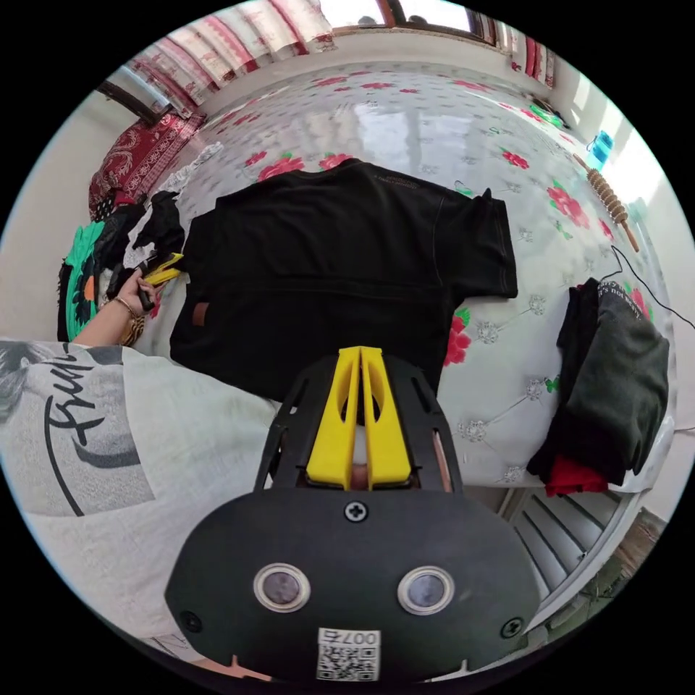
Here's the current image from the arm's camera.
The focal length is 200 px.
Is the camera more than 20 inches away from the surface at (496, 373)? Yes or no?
No.
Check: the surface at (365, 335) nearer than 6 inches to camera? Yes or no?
No.
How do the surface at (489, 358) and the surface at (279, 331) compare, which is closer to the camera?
The surface at (489, 358).
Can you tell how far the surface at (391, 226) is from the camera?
About 12.3 inches.
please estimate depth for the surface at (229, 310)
About 14.8 inches.
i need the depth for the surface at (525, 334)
About 10.3 inches.
